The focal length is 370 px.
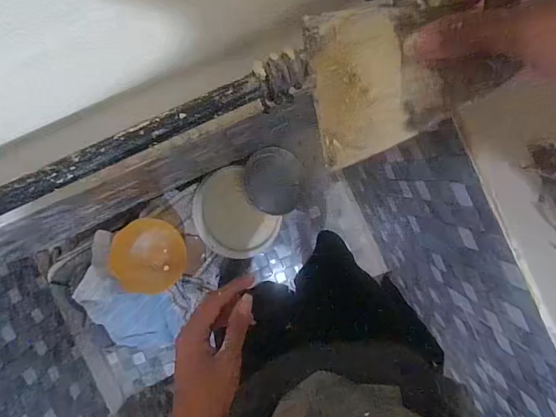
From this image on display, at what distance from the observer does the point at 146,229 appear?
3.715ft

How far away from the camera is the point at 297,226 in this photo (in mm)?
1335

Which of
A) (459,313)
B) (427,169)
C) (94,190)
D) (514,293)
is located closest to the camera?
(514,293)

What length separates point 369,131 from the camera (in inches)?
8.08

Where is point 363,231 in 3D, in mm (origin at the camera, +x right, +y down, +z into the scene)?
(313, 77, 1354)

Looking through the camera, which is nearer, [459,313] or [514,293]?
[514,293]

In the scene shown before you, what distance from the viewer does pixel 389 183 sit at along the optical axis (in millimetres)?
836

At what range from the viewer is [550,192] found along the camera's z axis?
0.387m

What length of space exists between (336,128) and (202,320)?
0.224 metres

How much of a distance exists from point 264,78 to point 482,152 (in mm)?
372

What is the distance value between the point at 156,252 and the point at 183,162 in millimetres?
293

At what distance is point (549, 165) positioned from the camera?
1.219ft

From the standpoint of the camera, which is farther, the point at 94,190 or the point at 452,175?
the point at 94,190

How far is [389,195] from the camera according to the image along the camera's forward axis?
2.916ft

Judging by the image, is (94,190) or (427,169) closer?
(427,169)

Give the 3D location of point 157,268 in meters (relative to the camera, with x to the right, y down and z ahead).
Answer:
(-0.376, 0.183, 1.155)

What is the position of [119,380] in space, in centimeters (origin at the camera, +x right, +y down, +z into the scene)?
(-55.5, 59.2, 132.4)

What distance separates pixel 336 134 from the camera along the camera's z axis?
0.210m

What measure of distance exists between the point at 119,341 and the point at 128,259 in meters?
0.298

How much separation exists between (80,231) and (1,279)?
229 mm

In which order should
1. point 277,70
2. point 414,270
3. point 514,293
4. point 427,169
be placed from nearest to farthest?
point 277,70, point 514,293, point 427,169, point 414,270

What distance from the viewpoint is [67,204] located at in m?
1.100

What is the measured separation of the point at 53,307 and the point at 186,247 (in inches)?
18.42
